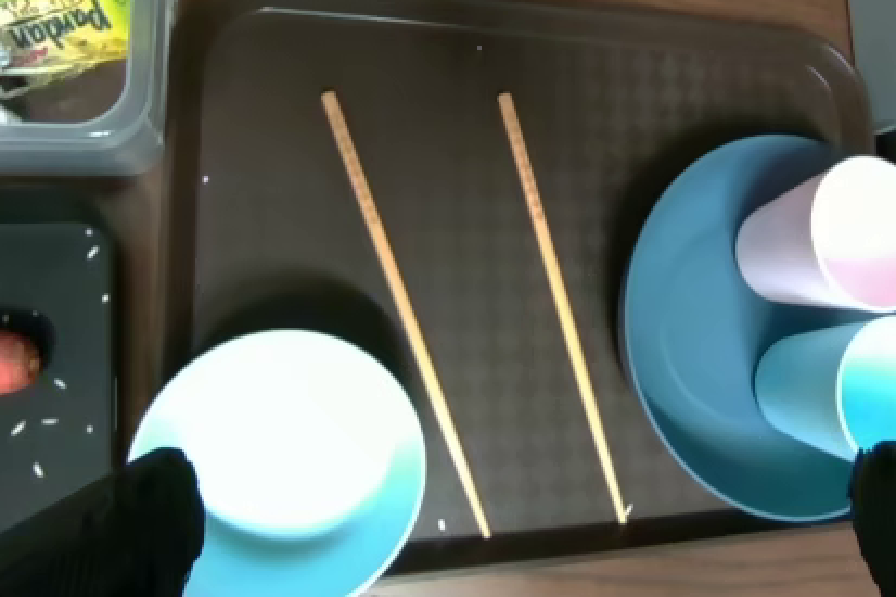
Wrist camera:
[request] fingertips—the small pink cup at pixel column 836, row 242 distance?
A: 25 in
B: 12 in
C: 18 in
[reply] B
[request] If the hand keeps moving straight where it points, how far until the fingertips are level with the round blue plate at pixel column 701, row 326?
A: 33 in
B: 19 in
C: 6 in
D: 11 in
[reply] D
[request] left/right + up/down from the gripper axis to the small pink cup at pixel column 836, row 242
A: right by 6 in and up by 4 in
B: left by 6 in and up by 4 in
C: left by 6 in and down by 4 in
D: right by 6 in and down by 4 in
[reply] D
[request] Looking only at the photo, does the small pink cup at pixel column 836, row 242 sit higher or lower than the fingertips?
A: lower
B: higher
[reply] B
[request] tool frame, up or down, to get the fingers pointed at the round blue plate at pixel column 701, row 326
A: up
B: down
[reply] B
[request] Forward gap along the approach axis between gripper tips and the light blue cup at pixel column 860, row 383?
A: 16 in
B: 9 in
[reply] B
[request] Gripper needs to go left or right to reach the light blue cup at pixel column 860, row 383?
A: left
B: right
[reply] B
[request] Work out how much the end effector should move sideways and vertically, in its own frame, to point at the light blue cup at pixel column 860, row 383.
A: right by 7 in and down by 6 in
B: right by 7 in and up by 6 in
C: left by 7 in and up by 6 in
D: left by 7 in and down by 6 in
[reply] A
